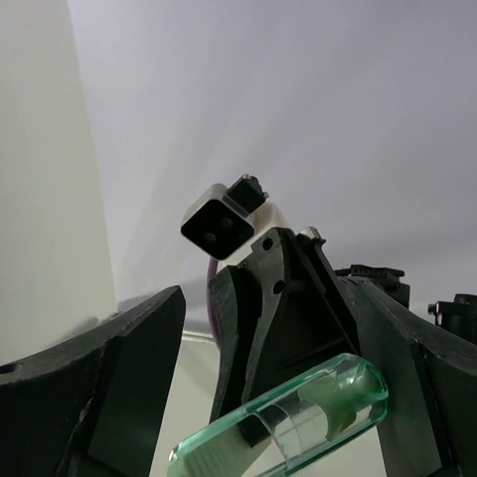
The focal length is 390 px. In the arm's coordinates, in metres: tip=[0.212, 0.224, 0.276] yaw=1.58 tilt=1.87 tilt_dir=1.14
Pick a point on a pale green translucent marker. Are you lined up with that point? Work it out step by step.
Pale green translucent marker: pixel (317, 411)
Spot straight below the gripper: right of the image
Offset right in the image ≈ -0.039 m
Offset up in the image ≈ 0.010 m
Image right, in the arm's axes = (cos(yaw), sin(yaw)) = (cos(1.58), sin(1.58)) = (-0.009, 1.000)
Image up, in the arm's axes = (-sin(yaw), cos(yaw)) = (-1.000, -0.009)
Move = offset right × image right + offset up × image up = -0.039 × (-0.009, 1.000) + 0.010 × (-1.000, -0.009) = (-0.010, -0.039) m
Goal = tip + move = (0.212, 0.224) + (-0.010, -0.039) = (0.202, 0.185) m
Distance to move = √((-0.010)² + (-0.039)²) = 0.040 m
Lined up (within 0.02 m)? 0.040 ≥ 0.02, so no
